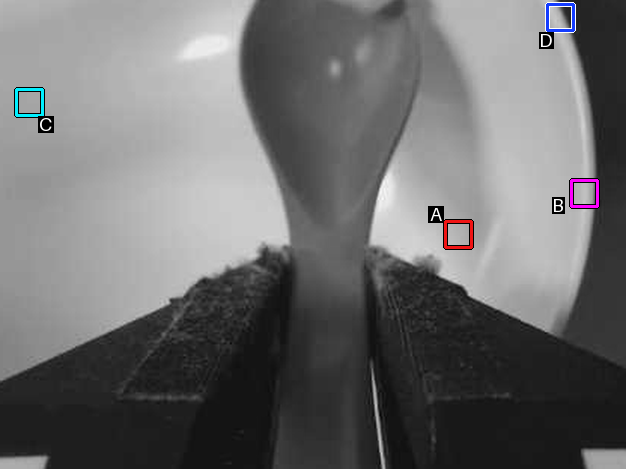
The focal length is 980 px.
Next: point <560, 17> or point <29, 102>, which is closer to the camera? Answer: Point <560, 17>
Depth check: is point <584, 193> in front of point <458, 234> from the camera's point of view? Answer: Yes
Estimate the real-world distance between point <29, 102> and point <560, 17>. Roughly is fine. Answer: 5 in
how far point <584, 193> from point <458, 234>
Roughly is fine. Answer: 2 in
